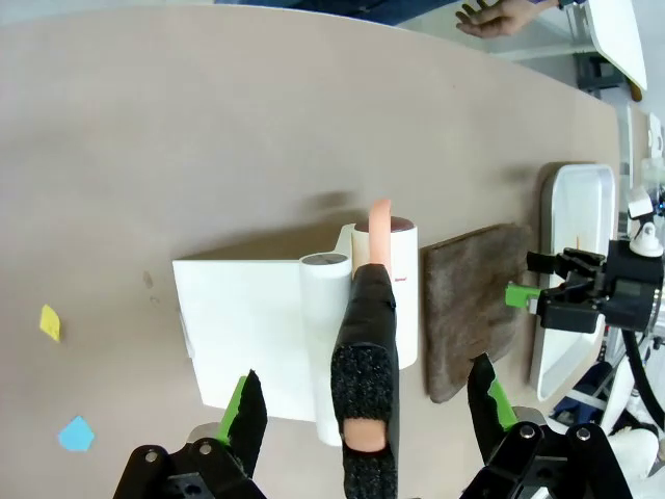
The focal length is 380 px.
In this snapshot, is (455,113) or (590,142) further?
(590,142)

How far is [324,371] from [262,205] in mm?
116

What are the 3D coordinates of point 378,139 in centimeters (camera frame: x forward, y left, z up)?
(28.6, -3.6, 9.1)

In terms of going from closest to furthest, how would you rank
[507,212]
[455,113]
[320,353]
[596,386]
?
[320,353] < [455,113] < [507,212] < [596,386]

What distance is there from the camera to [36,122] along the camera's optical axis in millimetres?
157

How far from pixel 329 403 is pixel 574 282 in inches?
11.72

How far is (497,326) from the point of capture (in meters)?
0.41

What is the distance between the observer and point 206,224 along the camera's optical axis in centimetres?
22.6

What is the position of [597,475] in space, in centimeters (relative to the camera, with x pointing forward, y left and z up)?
(6.2, -6.2, -5.2)

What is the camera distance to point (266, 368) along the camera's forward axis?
21.5 centimetres

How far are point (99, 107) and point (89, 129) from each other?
14 millimetres

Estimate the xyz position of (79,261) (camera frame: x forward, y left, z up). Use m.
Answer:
(0.187, 0.147, -0.003)

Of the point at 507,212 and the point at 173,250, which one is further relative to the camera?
the point at 507,212

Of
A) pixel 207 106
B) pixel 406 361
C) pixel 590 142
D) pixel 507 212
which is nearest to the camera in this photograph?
pixel 207 106

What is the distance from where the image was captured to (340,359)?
0.12m

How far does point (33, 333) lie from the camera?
17.4 cm

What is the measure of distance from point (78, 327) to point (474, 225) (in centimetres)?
35.7

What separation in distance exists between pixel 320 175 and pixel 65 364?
0.21 meters

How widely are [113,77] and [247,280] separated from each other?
145 millimetres

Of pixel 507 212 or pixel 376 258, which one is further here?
pixel 507 212

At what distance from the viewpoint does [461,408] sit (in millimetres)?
420

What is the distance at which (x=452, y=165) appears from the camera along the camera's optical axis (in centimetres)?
33.8

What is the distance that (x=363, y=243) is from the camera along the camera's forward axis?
0.753 ft
